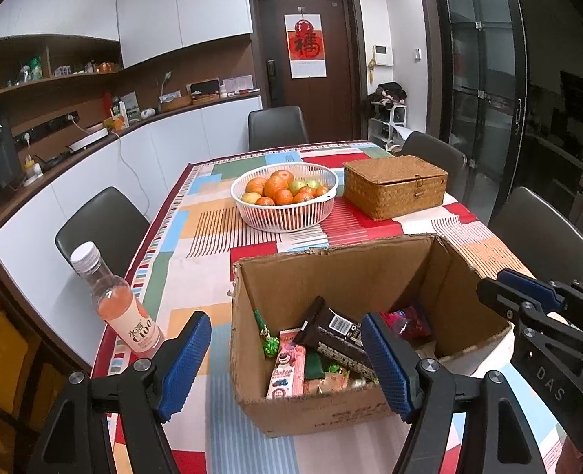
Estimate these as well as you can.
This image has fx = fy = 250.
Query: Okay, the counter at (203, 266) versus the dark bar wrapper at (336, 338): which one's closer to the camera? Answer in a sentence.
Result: Of the counter at (203, 266) and the dark bar wrapper at (336, 338), the camera is closer to the dark bar wrapper.
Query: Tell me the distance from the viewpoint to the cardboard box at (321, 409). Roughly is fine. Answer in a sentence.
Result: The camera is separated from the cardboard box at (321, 409) by 15 cm.
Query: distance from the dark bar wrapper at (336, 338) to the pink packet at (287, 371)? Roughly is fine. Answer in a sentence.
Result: Going straight from the dark bar wrapper at (336, 338) to the pink packet at (287, 371) covers 7 cm.
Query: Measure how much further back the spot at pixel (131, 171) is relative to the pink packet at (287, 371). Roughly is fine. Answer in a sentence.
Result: Relative to the pink packet at (287, 371), the spot at pixel (131, 171) is further back by 107 cm.
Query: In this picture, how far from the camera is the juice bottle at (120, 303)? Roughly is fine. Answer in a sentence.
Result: Along the camera's viewing axis, the juice bottle at (120, 303) is 26 cm out.
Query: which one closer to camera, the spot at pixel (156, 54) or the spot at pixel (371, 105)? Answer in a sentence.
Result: From the camera's viewpoint, the closer of the spot at pixel (156, 54) and the spot at pixel (371, 105) is the spot at pixel (156, 54).
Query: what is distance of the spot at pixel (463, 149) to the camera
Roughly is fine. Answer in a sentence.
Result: The camera sees the spot at pixel (463, 149) at a depth of 144 cm.
